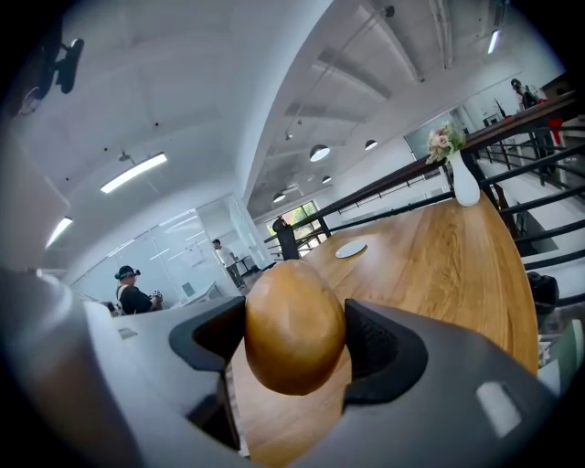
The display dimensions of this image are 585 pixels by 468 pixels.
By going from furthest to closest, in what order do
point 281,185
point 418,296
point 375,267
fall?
point 281,185 > point 375,267 > point 418,296

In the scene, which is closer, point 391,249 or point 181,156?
point 391,249

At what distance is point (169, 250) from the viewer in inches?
94.01

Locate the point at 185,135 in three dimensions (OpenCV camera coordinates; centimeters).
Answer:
(-216.9, -193.5, 194.6)

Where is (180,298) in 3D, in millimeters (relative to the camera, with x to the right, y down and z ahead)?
(-2450, 1382, 2293)

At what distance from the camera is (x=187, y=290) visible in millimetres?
2270

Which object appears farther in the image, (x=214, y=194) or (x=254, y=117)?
(x=214, y=194)

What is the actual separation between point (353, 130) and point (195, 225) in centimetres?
673.1

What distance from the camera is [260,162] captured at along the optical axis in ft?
6.837

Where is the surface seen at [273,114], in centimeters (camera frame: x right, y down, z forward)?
(-23.0, -127.8, 120.2)

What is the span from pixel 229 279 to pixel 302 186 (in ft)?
19.065

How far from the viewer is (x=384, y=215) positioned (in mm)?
885

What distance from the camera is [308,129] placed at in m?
3.896

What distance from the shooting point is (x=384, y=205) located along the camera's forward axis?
575.0 cm

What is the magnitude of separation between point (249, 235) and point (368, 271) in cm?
323.9

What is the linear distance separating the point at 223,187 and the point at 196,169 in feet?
2.853

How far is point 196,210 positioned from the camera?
9.262 feet

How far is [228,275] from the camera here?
2847 mm

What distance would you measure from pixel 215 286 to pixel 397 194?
7.228 meters

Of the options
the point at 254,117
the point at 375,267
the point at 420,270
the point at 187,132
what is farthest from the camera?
the point at 187,132

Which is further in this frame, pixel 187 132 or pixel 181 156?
pixel 181 156

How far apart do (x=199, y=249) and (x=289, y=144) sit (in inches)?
167.57

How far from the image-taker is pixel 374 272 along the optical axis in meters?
0.398
